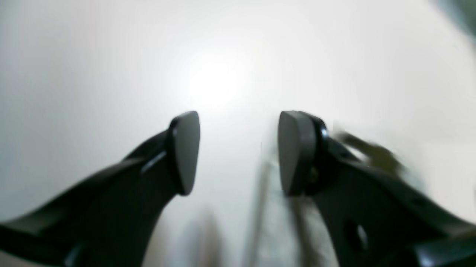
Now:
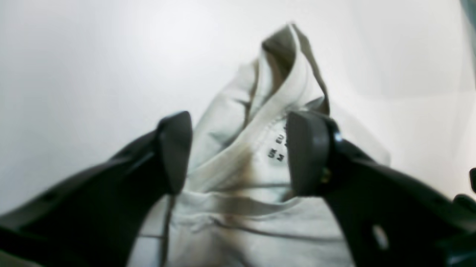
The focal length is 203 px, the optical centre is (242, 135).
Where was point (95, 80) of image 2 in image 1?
[138, 97]
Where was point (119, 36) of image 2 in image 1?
[159, 73]
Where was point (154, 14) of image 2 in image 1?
[184, 61]
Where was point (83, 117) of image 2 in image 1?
[123, 120]
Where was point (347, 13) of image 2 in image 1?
[337, 66]
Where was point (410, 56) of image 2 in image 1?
[412, 103]
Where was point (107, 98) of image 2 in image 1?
[143, 109]
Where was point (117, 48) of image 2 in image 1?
[157, 79]
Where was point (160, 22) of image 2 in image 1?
[188, 66]
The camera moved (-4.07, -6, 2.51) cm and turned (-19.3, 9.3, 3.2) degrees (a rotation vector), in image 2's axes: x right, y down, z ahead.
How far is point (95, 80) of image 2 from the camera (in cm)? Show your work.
Same point in image 1: (138, 97)
Lens distortion: small
Corrected for the turn = (138, 97) rotated by (19.3, -9.3, -3.2) degrees = (68, 17)
Disparity in y = 17 - 80 = -63 px
Pixels from centre = 17 - 135 = -118 px
Depth = (focal length × move down - pixels from centre × move ahead) / disparity = (203 × (-6) - (-118) × 2.51) / (-63) = (-1218 - (-296.18)) / (-63) = -921.82 / (-63) = 14.6 cm
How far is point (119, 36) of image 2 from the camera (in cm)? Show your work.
Same point in image 1: (159, 73)
Lens distortion: small
Corrected for the turn = (159, 73) rotated by (19.3, -9.3, -3.2) degrees = (89, -18)
Disparity in y = -18 - 36 = -54 px
Pixels from centre = -18 - 135 = -153 px
Depth = (focal length × move down - pixels from centre × move ahead) / disparity = (203 × (-6) - (-153) × 2.51) / (-54) = (-1218 - (-384.03)) / (-54) = -833.97 / (-54) = 15.4 cm
